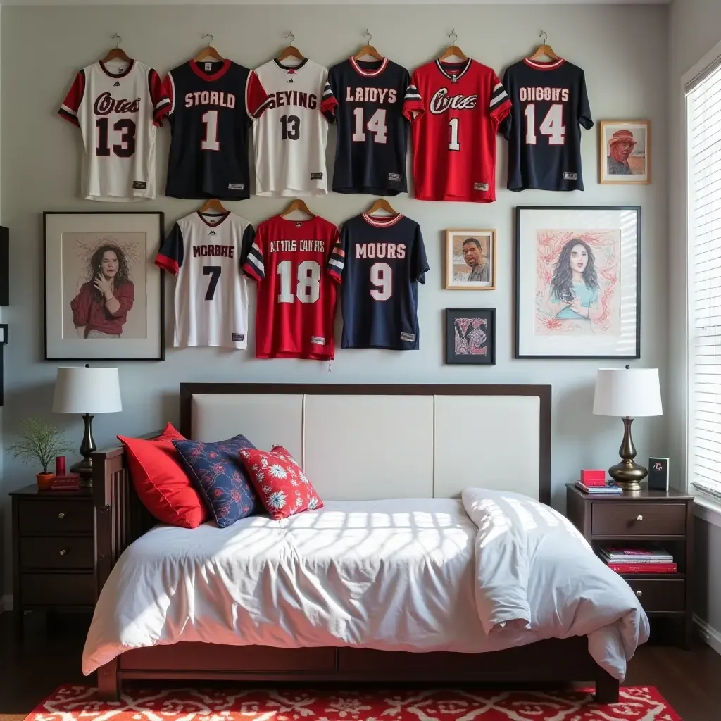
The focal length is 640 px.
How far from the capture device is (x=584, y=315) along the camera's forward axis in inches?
129

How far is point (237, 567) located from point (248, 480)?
505mm

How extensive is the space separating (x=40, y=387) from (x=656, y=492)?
3.05 metres

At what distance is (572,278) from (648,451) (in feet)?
3.17

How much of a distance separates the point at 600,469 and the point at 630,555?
1.51ft

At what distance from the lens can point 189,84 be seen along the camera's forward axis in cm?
325

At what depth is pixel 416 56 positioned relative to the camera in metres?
3.28

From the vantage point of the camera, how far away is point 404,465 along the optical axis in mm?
3162

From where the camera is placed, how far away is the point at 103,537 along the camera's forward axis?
236 cm

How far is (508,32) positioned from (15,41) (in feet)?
8.23

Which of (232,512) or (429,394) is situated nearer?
(232,512)

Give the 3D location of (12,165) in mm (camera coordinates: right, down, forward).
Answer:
(-1780, -999, 3291)

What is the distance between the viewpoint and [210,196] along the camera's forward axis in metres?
3.27

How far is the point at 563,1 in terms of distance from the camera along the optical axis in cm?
322

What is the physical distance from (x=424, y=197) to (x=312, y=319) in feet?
2.75

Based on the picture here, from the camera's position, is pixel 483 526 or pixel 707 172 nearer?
pixel 483 526

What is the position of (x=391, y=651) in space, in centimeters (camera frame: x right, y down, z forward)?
(11, 104, 231)

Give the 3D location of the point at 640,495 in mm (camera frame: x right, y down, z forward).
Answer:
(1256, 605, 2889)

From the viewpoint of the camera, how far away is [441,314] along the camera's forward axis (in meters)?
3.29

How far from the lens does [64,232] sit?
3.28 metres

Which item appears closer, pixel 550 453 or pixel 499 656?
pixel 499 656
